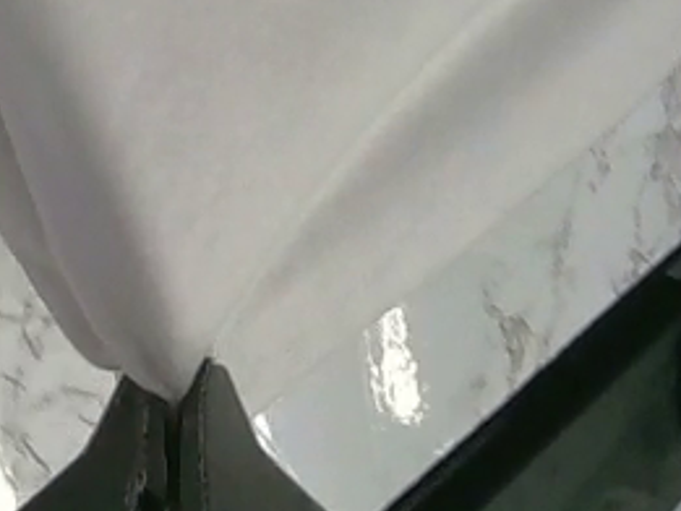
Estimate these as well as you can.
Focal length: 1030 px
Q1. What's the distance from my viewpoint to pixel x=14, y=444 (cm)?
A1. 20.9

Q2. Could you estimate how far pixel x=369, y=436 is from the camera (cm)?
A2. 30.7

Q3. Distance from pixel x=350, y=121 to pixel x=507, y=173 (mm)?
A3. 41

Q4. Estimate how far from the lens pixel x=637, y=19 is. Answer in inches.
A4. 8.1

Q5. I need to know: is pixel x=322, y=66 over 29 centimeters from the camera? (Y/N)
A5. N

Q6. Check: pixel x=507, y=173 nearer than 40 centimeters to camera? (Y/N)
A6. Y

